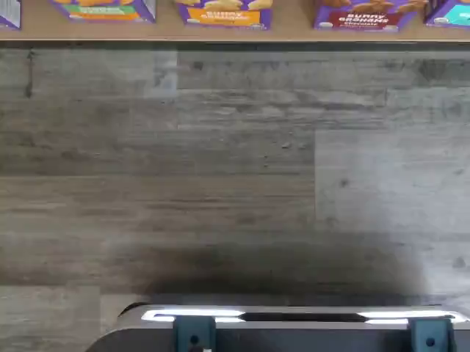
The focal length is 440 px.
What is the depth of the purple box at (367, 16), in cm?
62.8
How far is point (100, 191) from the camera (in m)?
0.797
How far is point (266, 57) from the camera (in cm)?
79.0
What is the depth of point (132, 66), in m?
0.794
